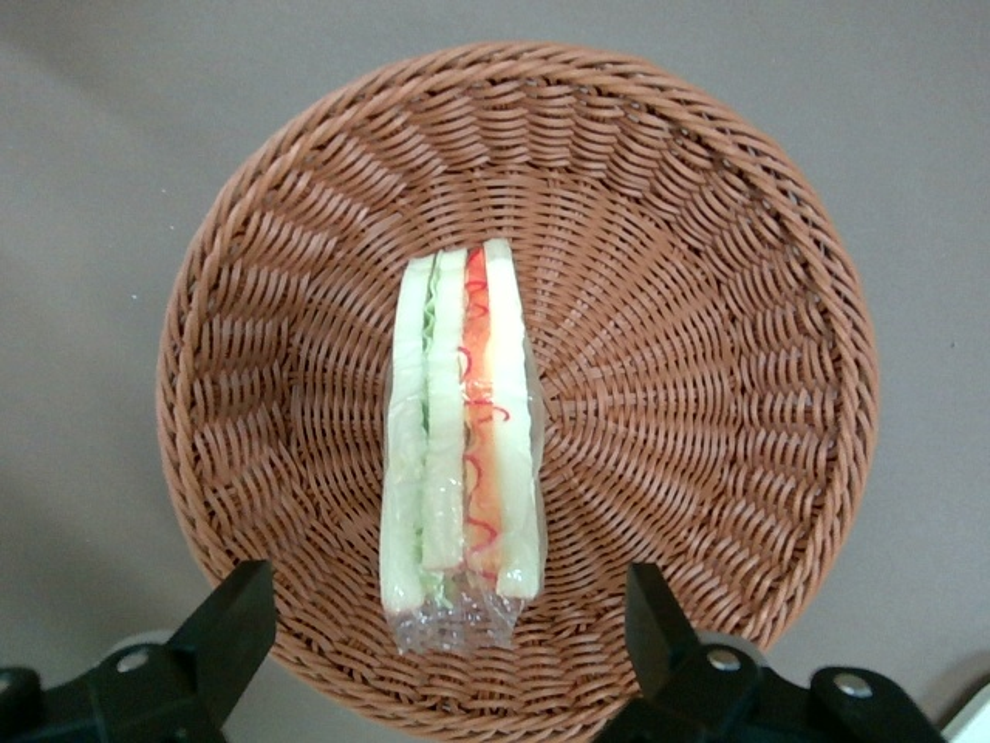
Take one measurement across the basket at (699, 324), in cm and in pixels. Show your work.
Real size ≈ 29.1 cm
Edges: (194, 552), (831, 225)
Size in the image = √((831 - 194)² + (552 - 225)²) = 716 px
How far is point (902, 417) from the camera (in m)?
0.302
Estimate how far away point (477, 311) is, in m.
0.232
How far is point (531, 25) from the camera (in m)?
0.277
